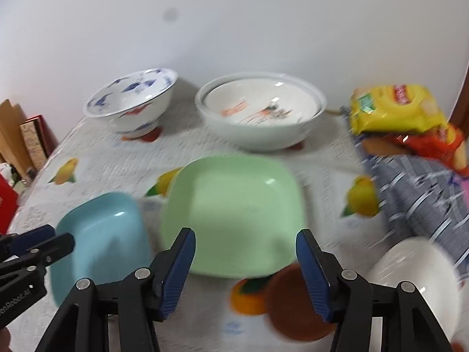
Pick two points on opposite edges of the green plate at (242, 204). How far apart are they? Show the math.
Physical size ≈ 15.0 cm
Edges: (162, 216), (304, 216)
Size in the image = 304 - 162 = 142 px
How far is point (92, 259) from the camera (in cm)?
18.5
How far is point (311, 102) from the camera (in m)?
0.32
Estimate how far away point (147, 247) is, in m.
0.19
